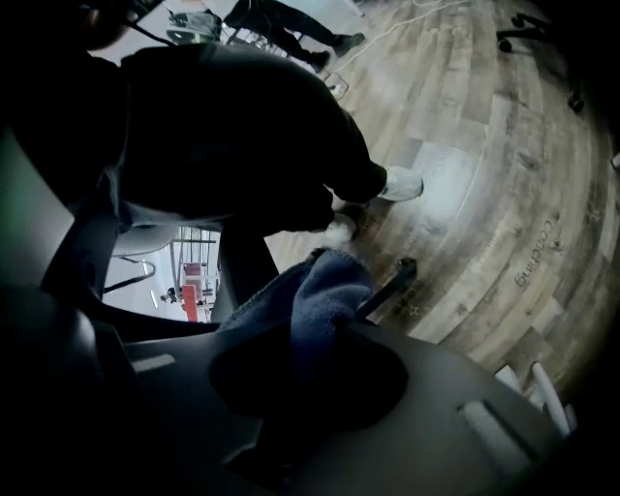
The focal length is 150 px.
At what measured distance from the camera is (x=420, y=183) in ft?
1.290

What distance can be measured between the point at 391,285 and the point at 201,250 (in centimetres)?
369.2

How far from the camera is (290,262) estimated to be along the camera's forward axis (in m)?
0.909

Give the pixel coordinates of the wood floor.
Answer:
(448, 187)

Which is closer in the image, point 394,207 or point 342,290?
point 342,290

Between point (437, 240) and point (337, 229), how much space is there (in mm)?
349

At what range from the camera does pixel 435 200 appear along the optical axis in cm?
37.0

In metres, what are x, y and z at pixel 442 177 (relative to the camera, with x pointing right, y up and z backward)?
(0.407, 0.219, -0.346)

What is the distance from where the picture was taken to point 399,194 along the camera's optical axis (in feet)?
1.420

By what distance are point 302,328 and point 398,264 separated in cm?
44.7

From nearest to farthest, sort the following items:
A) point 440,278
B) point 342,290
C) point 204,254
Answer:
point 342,290, point 440,278, point 204,254

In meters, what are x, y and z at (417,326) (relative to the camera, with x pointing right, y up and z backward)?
(0.349, -0.267, -0.395)

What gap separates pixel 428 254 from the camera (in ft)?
1.276

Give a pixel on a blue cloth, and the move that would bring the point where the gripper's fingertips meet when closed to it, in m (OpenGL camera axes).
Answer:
[315,292], offset (0.009, 0.022, 0.008)

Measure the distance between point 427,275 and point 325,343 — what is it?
47.2 centimetres

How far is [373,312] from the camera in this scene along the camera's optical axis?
51.2 centimetres

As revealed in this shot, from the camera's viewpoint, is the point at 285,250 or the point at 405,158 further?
the point at 285,250

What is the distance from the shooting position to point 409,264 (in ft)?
1.222

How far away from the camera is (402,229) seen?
0.452 m
